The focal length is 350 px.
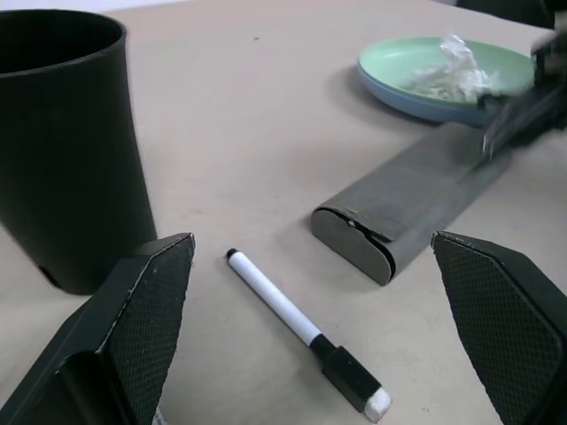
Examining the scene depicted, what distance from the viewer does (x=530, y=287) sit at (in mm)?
66

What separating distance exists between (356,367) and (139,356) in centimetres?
9.9

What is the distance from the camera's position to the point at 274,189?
9.82 inches

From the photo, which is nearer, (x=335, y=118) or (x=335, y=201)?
(x=335, y=201)

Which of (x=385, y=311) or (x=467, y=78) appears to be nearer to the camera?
(x=385, y=311)

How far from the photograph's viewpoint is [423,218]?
0.631 ft

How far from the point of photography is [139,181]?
163mm

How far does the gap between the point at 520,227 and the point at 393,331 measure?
0.126 meters

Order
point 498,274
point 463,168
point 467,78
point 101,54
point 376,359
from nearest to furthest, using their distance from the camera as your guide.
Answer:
point 498,274 → point 101,54 → point 376,359 → point 463,168 → point 467,78

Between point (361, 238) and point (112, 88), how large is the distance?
13.3 centimetres

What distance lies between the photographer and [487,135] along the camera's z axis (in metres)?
0.221

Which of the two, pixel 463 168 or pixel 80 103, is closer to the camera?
pixel 80 103

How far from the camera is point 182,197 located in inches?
9.44

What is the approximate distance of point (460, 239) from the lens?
0.090 m

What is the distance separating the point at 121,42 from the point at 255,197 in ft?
0.436

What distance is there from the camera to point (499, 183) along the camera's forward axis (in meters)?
0.260

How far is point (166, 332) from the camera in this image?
0.079 metres

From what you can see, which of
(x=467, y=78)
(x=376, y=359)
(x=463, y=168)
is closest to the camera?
(x=376, y=359)

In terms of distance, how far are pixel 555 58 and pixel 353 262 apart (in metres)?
0.172

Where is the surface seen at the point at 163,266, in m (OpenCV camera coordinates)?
(-0.027, 0.012, 0.079)

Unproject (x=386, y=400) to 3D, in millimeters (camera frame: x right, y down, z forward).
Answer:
(40, 72, 133)

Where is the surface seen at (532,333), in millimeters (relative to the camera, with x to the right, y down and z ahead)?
(45, 21, 61)

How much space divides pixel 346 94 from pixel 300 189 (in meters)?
0.169
